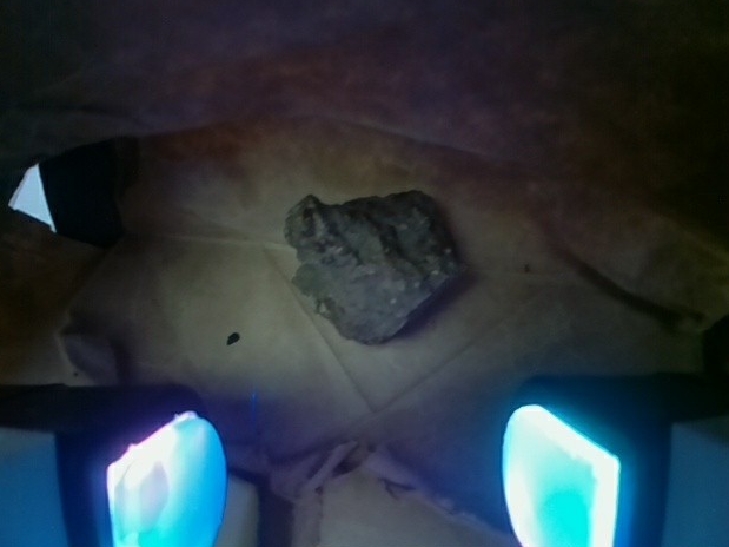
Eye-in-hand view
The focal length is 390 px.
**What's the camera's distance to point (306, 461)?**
Approx. 82 mm

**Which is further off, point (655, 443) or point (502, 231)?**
Point (502, 231)

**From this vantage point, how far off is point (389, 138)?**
Approx. 88 mm

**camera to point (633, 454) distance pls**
Approx. 45 mm

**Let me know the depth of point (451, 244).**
Approx. 83 mm

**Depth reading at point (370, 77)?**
Approx. 77 mm

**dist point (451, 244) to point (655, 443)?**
Approx. 50 mm

